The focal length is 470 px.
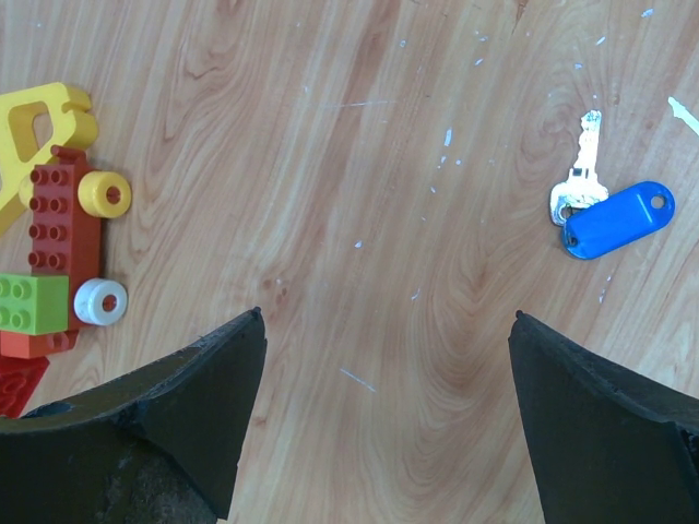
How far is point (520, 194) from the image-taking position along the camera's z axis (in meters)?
0.216

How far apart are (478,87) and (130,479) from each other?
0.697 feet

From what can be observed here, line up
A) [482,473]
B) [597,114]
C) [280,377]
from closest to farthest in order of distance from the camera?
[597,114]
[482,473]
[280,377]

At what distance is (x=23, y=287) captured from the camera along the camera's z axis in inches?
10.48

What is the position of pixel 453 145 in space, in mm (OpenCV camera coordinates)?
(51, -57, 228)

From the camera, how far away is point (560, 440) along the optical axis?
101 mm

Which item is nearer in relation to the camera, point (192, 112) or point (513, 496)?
point (513, 496)

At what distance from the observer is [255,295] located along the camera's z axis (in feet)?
0.892

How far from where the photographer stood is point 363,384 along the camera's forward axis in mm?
248

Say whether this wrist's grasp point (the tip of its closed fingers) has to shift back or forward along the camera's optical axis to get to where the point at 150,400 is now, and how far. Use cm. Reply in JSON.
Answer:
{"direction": "back", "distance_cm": 6.7}

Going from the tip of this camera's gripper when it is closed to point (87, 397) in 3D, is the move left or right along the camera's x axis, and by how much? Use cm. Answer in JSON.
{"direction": "left", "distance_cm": 5.7}

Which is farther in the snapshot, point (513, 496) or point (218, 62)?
point (218, 62)

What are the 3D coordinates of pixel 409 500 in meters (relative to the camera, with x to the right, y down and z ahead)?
(0.031, 0.123, 0.239)

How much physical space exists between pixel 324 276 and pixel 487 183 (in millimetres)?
97

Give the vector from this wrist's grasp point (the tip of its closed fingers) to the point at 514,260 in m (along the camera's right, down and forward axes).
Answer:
(0.066, -0.020, 0.069)

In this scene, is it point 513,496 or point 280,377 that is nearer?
point 513,496

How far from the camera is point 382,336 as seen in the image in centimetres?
24.4

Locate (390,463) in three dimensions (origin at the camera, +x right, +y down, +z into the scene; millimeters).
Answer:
(22, 105, 243)

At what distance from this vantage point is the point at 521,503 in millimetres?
218

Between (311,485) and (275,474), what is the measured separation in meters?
0.023

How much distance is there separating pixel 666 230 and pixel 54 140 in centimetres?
34.3

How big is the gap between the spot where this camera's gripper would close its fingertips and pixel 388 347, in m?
0.097

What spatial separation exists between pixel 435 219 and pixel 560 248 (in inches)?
2.39

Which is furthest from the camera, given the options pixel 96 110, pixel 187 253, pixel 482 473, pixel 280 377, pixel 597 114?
pixel 96 110

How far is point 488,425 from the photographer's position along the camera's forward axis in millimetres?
224

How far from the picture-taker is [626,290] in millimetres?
200

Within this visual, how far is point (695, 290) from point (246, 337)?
0.186 m
